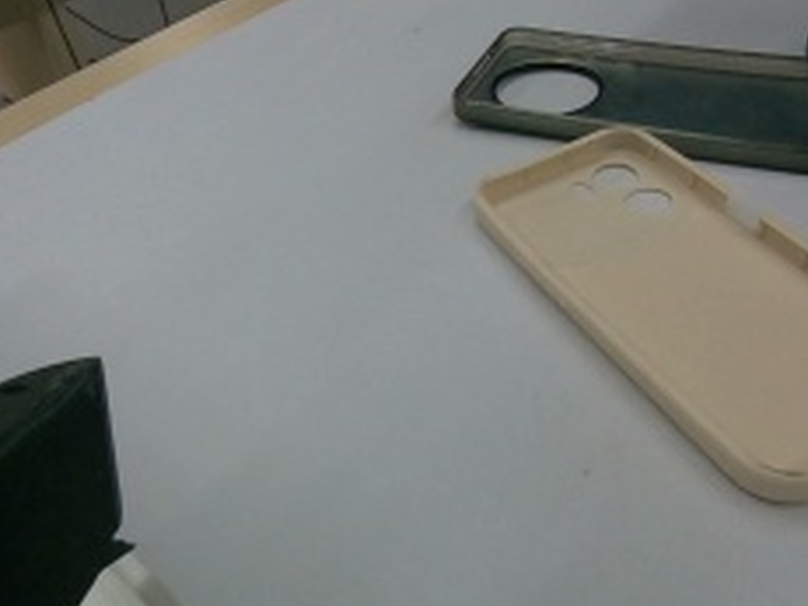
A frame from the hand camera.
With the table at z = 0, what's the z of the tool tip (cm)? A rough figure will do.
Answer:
10 cm
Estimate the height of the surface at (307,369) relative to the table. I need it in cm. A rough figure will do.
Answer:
0 cm
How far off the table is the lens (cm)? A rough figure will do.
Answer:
19 cm
